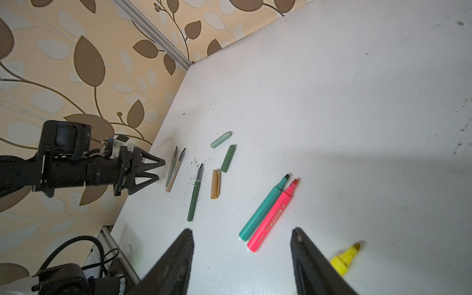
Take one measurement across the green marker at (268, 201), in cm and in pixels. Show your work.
Physical size ≈ 12.0 cm
Edges: (241, 239), (288, 175)
Apparent size = √((288 − 241)² + (239 − 175)²) = 79 px
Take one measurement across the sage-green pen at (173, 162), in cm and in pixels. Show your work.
Physical size ≈ 11.9 cm
Edges: (167, 186), (177, 147)
Apparent size = √((177 − 167)² + (186 − 147)²) = 40 px
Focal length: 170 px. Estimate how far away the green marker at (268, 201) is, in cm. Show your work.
Depth = focal length × physical size ÷ apparent size = 170 × 12.0 ÷ 79 = 25.8 cm
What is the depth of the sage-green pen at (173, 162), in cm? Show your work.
Depth = focal length × physical size ÷ apparent size = 170 × 11.9 ÷ 40 = 50.6 cm
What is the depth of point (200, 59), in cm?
76.6
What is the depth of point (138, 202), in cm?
52.8
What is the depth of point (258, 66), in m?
0.449
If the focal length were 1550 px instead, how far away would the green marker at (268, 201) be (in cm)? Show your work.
Depth = focal length × physical size ÷ apparent size = 1550 × 12.0 ÷ 79 = 235.4 cm
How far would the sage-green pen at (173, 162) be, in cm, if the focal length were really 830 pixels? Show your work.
Depth = focal length × physical size ÷ apparent size = 830 × 11.9 ÷ 40 = 246.9 cm
